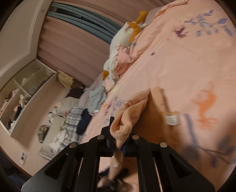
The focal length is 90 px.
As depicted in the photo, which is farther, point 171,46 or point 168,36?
point 168,36

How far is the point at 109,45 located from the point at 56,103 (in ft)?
4.811

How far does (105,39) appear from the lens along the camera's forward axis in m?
1.216

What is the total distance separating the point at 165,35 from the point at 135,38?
0.269 metres

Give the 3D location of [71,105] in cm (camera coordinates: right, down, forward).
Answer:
(-79.9, 14.7, 139.3)

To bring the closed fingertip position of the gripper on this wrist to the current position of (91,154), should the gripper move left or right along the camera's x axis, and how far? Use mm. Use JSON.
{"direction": "left", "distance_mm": 21}

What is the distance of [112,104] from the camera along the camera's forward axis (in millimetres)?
575

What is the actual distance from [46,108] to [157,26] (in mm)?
1990

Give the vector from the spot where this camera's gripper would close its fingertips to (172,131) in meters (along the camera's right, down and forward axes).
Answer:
(0.103, 0.032, 0.016)

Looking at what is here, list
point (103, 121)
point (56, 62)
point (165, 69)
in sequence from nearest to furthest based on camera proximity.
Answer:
point (165, 69), point (103, 121), point (56, 62)

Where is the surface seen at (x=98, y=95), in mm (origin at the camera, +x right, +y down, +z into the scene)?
(-190, -15, 859)

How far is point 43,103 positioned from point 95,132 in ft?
4.959

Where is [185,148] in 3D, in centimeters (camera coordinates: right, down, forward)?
(11.2, 8.7, 10.2)

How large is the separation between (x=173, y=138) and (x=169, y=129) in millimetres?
21

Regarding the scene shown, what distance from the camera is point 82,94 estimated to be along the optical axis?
1570 mm

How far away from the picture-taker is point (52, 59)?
1.476 meters

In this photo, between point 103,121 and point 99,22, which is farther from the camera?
point 99,22

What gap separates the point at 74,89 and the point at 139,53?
5.026 ft

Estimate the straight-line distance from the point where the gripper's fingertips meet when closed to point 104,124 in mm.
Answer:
404

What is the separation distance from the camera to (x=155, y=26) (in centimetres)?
42.2

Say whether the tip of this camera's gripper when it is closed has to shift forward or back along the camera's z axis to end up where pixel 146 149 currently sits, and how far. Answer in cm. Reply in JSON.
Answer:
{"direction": "back", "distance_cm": 7.0}

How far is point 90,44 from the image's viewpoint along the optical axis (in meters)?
1.301

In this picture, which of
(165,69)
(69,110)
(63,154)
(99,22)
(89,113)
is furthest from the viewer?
(69,110)

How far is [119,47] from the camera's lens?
23.58 inches

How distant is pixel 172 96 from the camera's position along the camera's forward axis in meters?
0.192

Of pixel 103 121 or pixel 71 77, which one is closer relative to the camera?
pixel 103 121

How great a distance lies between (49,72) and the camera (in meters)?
1.549
